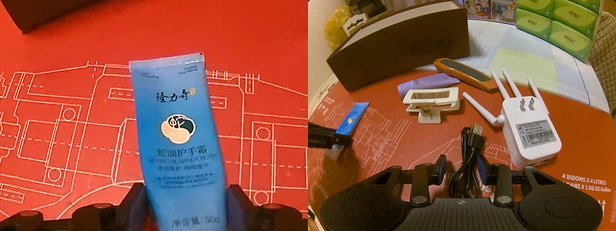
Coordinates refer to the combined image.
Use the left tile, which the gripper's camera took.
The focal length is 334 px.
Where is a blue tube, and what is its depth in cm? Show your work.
Location: (180, 139)
Endpoints: (143, 176), (223, 166)
Span in pixels = √((223 - 143)² + (176 - 166)²) = 81 px
True span ≈ 3.9 cm
Depth = focal length × true span / span in pixels = 334 × 3.9 / 81 = 16.1 cm
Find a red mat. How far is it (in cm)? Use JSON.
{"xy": [286, 28], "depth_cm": 22.0}
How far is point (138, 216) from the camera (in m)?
0.12
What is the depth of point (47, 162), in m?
0.18
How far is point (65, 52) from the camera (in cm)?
21.1
